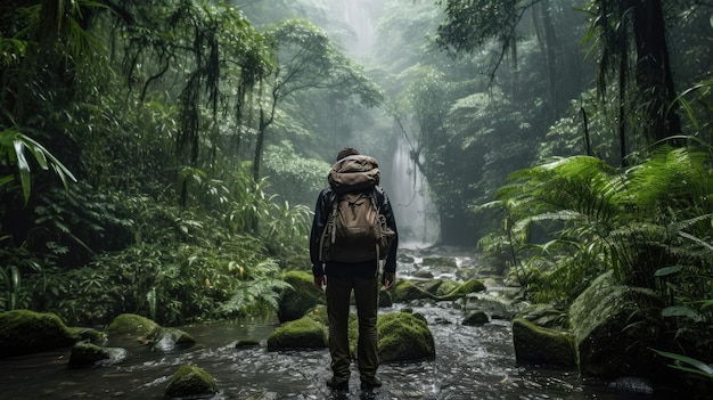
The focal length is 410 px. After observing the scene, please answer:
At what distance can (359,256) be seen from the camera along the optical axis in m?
3.21

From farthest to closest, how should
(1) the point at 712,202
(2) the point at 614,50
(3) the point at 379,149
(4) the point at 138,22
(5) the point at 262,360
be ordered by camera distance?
(3) the point at 379,149
(4) the point at 138,22
(2) the point at 614,50
(5) the point at 262,360
(1) the point at 712,202

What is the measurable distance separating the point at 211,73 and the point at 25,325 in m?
4.31

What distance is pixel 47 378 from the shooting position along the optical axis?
11.8ft

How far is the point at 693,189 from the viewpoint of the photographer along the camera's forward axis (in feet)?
11.0

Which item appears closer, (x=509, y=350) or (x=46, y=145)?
(x=509, y=350)

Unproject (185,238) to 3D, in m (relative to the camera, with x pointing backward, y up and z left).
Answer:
(-8.66, -0.81, 3.59)

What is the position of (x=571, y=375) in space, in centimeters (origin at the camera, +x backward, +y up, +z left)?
(-359, -152, -186)

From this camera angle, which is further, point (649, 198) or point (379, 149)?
point (379, 149)

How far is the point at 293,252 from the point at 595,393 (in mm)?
8918

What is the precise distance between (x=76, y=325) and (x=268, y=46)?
5850 mm

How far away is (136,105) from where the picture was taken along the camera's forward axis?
9.58 metres

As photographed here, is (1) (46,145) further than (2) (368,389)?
Yes

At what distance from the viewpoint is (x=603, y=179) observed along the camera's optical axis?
3.67 m

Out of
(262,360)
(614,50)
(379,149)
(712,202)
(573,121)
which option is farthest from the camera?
(379,149)

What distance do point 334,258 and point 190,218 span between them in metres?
6.92

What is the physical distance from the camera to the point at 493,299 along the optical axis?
293 inches

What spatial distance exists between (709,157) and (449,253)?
887 inches

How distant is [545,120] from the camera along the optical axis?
786 inches

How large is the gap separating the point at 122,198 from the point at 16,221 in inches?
73.2

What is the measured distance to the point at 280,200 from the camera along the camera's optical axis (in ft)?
75.4

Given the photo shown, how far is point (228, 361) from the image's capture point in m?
4.36

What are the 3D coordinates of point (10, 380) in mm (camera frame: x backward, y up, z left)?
(-3580, -1556, 2989)
